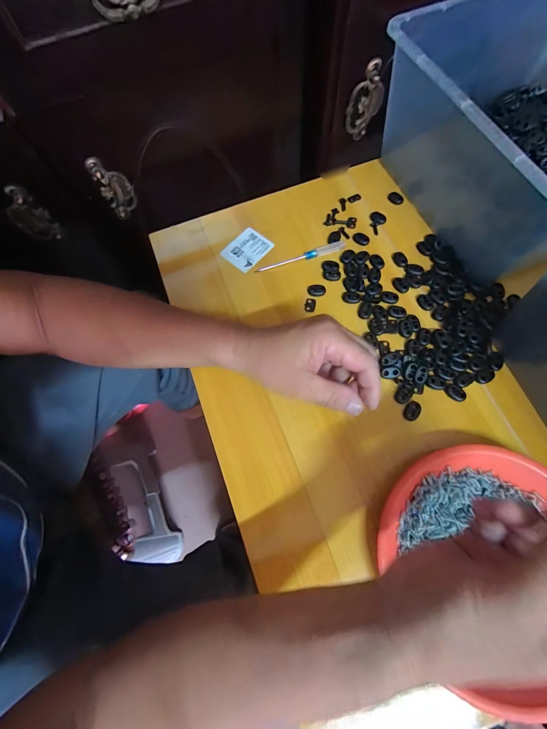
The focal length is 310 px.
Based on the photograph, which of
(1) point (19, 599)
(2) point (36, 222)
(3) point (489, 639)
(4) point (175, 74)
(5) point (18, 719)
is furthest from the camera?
(2) point (36, 222)

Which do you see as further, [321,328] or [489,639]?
[321,328]

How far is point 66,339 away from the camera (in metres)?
0.295

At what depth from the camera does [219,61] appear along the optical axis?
366 millimetres

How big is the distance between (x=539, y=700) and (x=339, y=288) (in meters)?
0.402

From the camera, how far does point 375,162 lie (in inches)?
18.13

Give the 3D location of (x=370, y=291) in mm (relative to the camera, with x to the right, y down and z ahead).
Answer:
(120, -90, 380)

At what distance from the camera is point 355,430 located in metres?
0.326

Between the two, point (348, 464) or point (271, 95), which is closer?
point (348, 464)

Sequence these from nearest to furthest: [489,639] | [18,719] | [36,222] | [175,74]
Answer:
[489,639] < [18,719] < [175,74] < [36,222]

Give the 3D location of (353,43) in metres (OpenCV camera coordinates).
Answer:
(0.089, -0.357, 0.341)

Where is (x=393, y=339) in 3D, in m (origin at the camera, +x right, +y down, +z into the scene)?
(0.141, -0.030, 0.360)

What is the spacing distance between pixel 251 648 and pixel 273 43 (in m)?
0.602

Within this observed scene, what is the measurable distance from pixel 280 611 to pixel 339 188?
1.772ft

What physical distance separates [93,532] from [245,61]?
66.6 cm

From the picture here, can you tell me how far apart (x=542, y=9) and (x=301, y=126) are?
1.023 ft

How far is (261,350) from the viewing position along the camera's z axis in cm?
25.9

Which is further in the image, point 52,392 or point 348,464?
point 52,392

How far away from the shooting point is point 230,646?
209 mm

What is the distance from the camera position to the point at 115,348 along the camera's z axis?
0.296 meters

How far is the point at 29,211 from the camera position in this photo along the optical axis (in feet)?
1.289

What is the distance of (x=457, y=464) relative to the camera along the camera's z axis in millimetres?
295

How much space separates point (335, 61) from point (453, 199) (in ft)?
0.718
